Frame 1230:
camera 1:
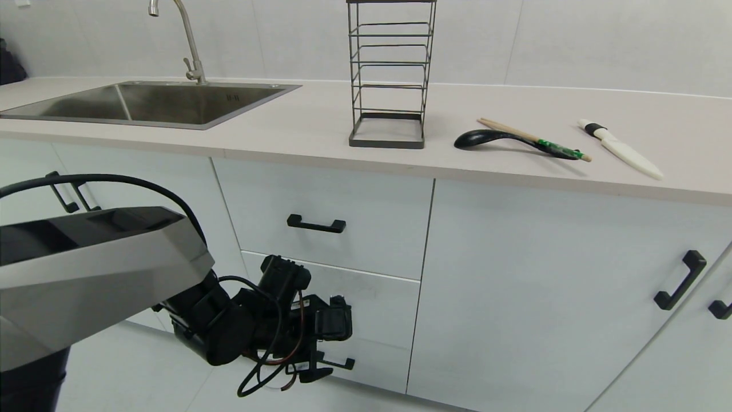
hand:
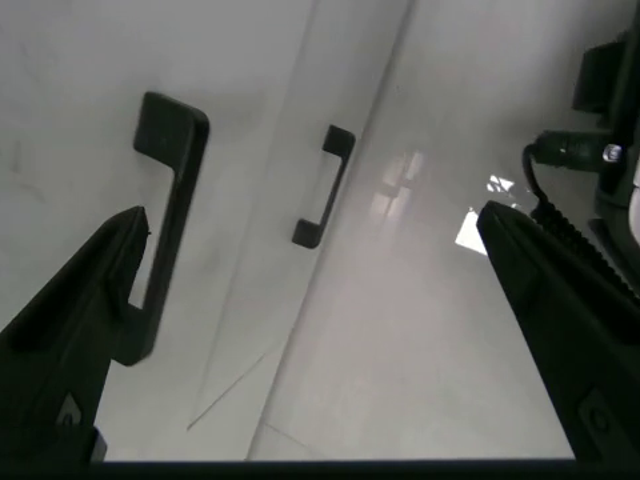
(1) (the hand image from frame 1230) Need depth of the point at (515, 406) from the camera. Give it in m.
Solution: 0.529
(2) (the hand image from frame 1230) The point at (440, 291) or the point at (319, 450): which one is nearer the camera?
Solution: point at (440, 291)
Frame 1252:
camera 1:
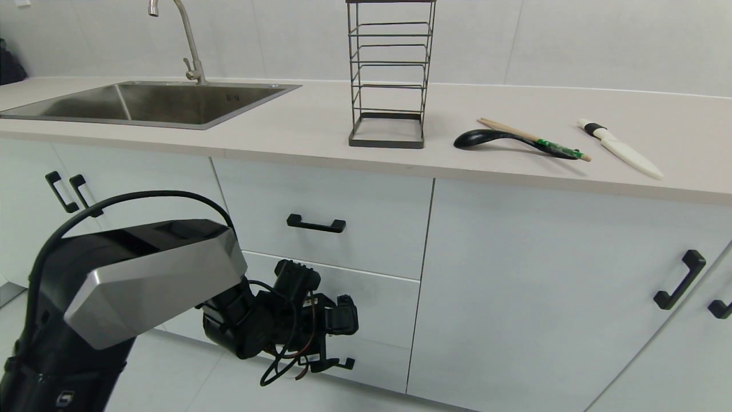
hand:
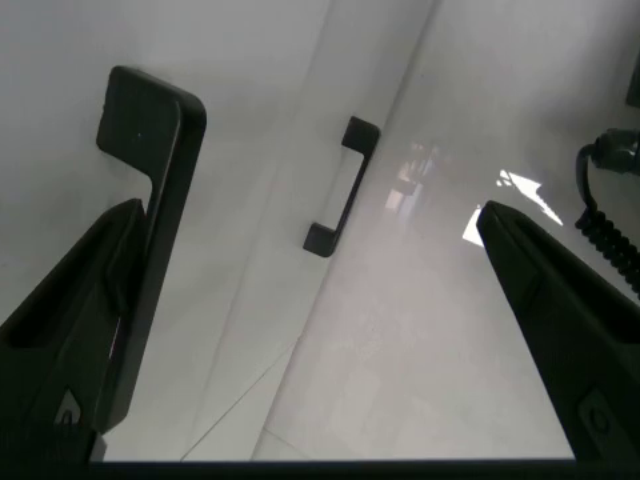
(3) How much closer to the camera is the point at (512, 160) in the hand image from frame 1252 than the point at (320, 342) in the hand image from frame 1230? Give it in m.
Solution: 0.147
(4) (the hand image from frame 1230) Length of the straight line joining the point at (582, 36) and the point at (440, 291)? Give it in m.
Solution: 0.297
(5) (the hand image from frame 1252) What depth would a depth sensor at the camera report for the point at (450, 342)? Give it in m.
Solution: 0.498
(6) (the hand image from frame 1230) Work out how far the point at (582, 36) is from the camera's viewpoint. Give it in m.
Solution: 0.450
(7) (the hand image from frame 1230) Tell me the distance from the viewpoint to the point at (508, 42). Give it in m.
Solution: 0.469
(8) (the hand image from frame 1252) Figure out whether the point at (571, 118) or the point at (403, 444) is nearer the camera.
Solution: point at (571, 118)
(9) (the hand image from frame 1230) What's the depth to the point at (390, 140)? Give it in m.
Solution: 0.517
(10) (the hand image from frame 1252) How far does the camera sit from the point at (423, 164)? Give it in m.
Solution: 0.471
